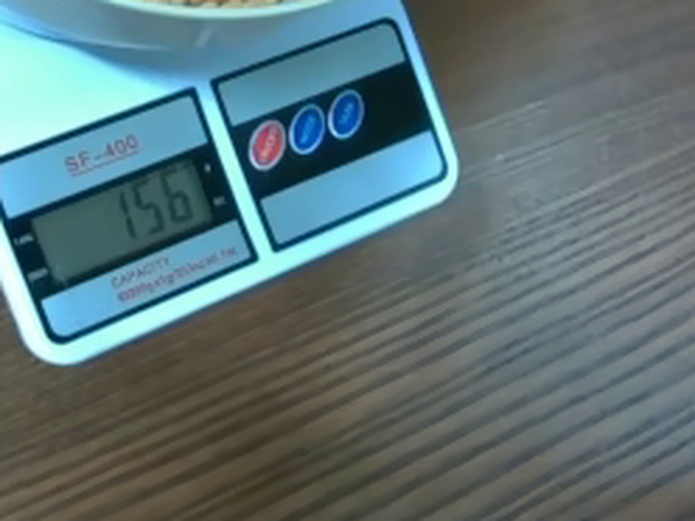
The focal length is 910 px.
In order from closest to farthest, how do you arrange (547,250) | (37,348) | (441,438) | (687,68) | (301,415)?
(37,348), (301,415), (441,438), (547,250), (687,68)

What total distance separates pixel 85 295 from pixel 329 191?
83 millimetres

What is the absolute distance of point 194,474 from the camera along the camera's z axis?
0.895 ft

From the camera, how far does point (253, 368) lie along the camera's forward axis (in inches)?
11.23

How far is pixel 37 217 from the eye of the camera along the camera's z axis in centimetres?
24.3

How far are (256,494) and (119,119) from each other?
0.121 m

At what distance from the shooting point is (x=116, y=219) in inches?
9.99

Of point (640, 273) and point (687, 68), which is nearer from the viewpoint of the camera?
point (640, 273)

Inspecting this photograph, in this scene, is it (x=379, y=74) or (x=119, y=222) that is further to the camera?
(x=379, y=74)

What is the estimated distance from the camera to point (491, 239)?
1.079ft

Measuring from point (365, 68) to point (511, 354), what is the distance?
0.109 metres

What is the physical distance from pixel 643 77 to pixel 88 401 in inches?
9.40

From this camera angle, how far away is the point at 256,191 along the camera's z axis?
0.275m

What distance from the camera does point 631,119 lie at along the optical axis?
0.362 metres

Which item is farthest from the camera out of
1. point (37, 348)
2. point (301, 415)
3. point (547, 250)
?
point (547, 250)

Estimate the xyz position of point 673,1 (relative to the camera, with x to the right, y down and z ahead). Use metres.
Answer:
(0.121, -0.099, 0.378)

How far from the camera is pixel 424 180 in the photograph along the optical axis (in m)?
0.303

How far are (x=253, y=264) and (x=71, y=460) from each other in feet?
0.260

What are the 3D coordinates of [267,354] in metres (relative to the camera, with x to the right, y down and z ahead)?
(-0.026, 0.029, 0.288)

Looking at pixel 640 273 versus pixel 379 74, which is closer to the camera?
pixel 379 74

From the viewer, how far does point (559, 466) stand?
32.8 centimetres

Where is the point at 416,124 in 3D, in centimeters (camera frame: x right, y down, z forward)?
(2.0, -4.4, 30.2)

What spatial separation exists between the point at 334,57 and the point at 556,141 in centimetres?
9.8
